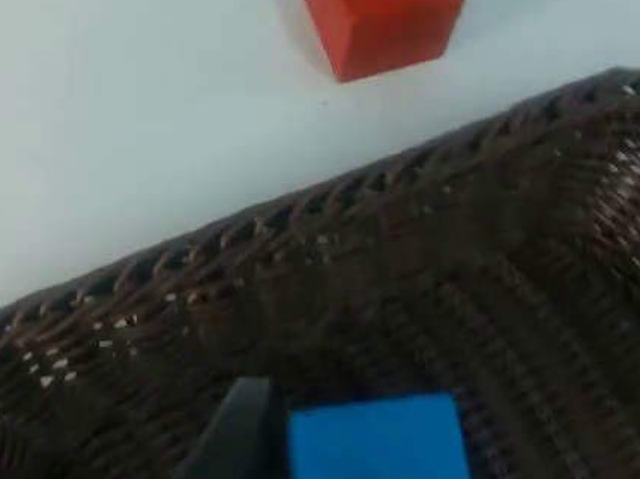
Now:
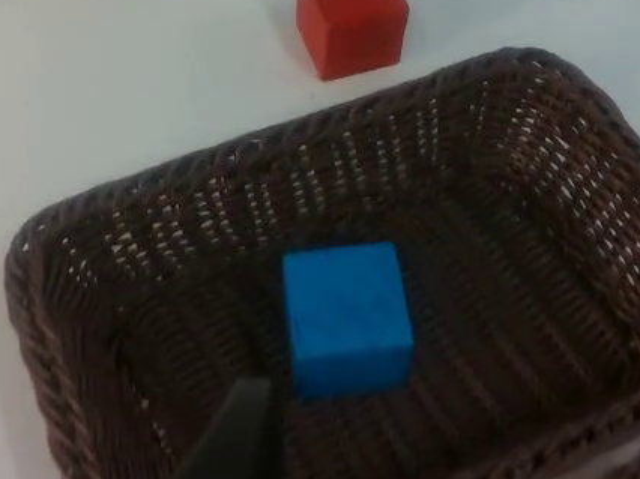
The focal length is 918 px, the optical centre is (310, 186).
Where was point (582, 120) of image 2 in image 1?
out of view
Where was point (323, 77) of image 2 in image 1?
[342, 78]
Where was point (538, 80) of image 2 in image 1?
out of view
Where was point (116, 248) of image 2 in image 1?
[47, 380]
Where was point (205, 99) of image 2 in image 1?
[179, 109]
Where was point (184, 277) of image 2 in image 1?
[149, 397]
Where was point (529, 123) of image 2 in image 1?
[634, 174]
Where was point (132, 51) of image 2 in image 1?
[79, 35]
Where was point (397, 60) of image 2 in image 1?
[443, 53]
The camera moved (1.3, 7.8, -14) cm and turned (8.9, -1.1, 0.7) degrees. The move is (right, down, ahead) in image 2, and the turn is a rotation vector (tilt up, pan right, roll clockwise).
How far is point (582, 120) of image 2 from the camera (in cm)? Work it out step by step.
Same point in image 1: out of view, so can't triangulate
Depth by eye ≈ 45.3 cm
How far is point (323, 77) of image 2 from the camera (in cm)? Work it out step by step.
Same point in image 1: (342, 78)
Lens distortion: small
Without the rotation = (342, 78) rotated by (-8.9, 1.1, -0.7) degrees = (359, 221)
Parallax in y = 221 - 77 = 144 px
Pixels from centre = 221 - 186 = 35 px
Depth = (focal length × move down - pixels from centre × move ahead) / parallax = (918 × 7.8 - 35 × (-14)) / 144 = (7160.4 - (-490)) / 144 = 7650.4 / 144 = 53.1 cm
